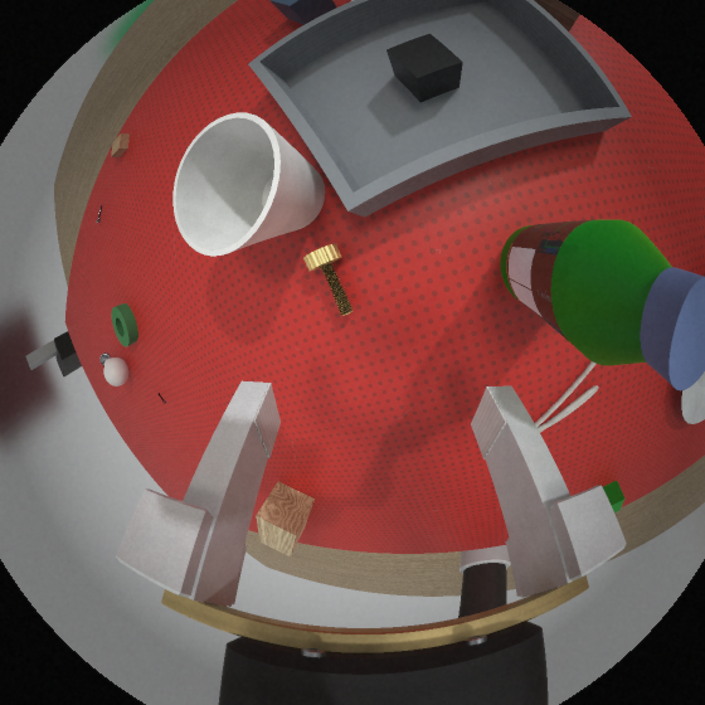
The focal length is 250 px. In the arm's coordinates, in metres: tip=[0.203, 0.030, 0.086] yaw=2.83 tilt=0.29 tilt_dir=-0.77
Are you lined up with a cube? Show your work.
Cube: at (423, 81)
Going straight down, the gripper lands at: (403, 335)
Gap right in the picture ≈ 0.010 m
Gap up in the picture ≈ 0.169 m
Picture right, in the arm's axes = (cos(yaw), sin(yaw)) = (cos(2.83), sin(2.83)) = (-0.952, 0.307)
Picture up, in the arm's axes = (-sin(yaw), cos(yaw)) = (-0.307, -0.952)
Move = gap right * picture right + gap up * picture up = 0.010 * (-0.952, 0.307) + 0.169 * (-0.307, -0.952) = (-0.061, -0.158) m
Goal = tip + move = (0.203, 0.030) + (-0.061, -0.158) = (0.142, -0.128) m
Distance to move = sqrt((-0.061)^2 + (-0.158)^2) = 0.169 m
Lined up (within 0.02 m)? 0.169 >= 0.02, so no
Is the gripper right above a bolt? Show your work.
Bolt: at (331, 277)
Going straight down, the gripper lands at: (403, 335)
Gap right in the picture ≈ -0.049 m
Gap up in the picture ≈ 0.040 m
Picture right, in the arm's axes = (cos(yaw), sin(yaw)) = (cos(2.83), sin(2.83)) = (-0.952, 0.307)
Picture up, in the arm's axes = (-sin(yaw), cos(yaw)) = (-0.307, -0.952)
Move = gap right * picture right + gap up * picture up = -0.049 * (-0.952, 0.307) + 0.040 * (-0.307, -0.952) = (0.034, -0.053) m
Goal = tip + move = (0.203, 0.030) + (0.034, -0.053) = (0.237, -0.023) m
Distance to move = sqrt(0.034^2 + (-0.053)^2) = 0.063 m
Lined up (within 0.02 m)? 0.063 >= 0.02, so no
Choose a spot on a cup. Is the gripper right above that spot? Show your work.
Cup: at (241, 186)
Going straight down, the gripper lands at: (403, 335)
Gap right in the picture ≈ -0.111 m
Gap up in the picture ≈ 0.108 m
Picture right, in the arm's axes = (cos(yaw), sin(yaw)) = (cos(2.83), sin(2.83)) = (-0.952, 0.307)
Picture up, in the arm's axes = (-sin(yaw), cos(yaw)) = (-0.307, -0.952)
Move = gap right * picture right + gap up * picture up = -0.111 * (-0.952, 0.307) + 0.108 * (-0.307, -0.952) = (0.073, -0.137) m
Goal = tip + move = (0.203, 0.030) + (0.073, -0.137) = (0.276, -0.107) m
Distance to move = sqrt(0.073^2 + (-0.137)^2) = 0.155 m
Lined up (within 0.02 m)? 0.155 >= 0.02, so no
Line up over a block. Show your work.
Block: at (283, 518)
Going straight down, the gripper lands at: (403, 335)
Gap right in the picture ≈ -0.114 m
Gap up in the picture ≈ -0.246 m
Picture right, in the arm's axes = (cos(yaw), sin(yaw)) = (cos(2.83), sin(2.83)) = (-0.952, 0.307)
Picture up, in the arm's axes = (-sin(yaw), cos(yaw)) = (-0.307, -0.952)
Move = gap right * picture right + gap up * picture up = -0.114 * (-0.952, 0.307) + (-0.246) * (-0.307, -0.952) = (0.184, 0.199) m
Goal = tip + move = (0.203, 0.030) + (0.184, 0.199) = (0.387, 0.229) m
Distance to move = sqrt(0.184^2 + 0.199^2) = 0.271 m
Lined up already (within 0.02 m)? 0.271 >= 0.02, so no
